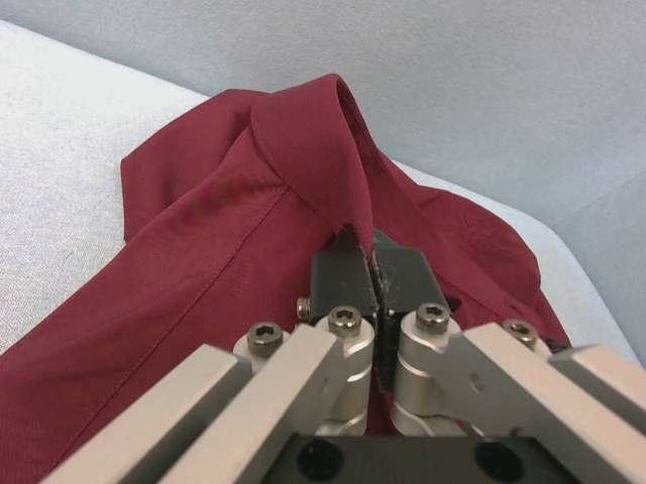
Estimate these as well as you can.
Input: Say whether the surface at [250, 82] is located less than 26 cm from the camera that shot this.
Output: No.
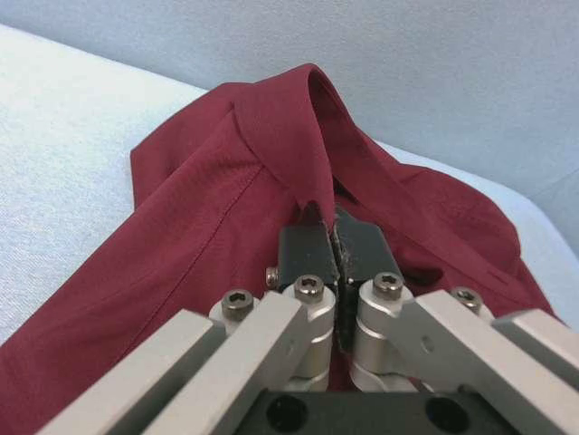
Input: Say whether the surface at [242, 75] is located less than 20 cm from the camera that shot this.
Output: No.
